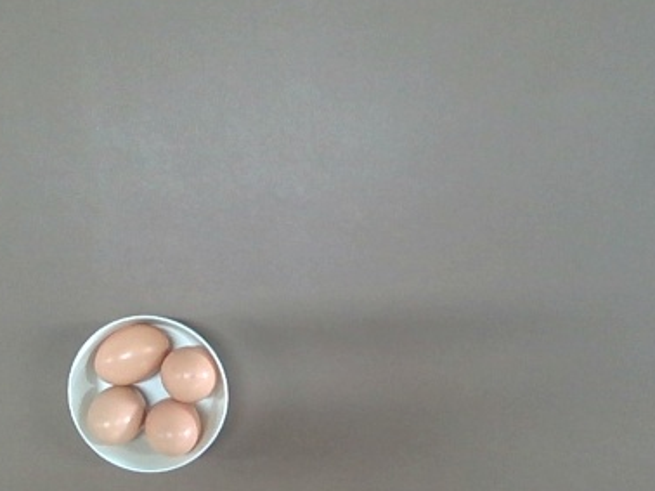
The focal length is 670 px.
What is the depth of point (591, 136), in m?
0.506
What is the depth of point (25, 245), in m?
0.529
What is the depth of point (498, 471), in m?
0.543
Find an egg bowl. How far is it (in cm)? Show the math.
Location: (134, 457)
Endpoints: (68, 393), (227, 393)
Apparent size = 227 - 68 = 159 px
Physical size ≈ 12.2 cm
Depth = focal length · physical size / apparent size = 670 · 12.2 / 159 = 51.4 cm
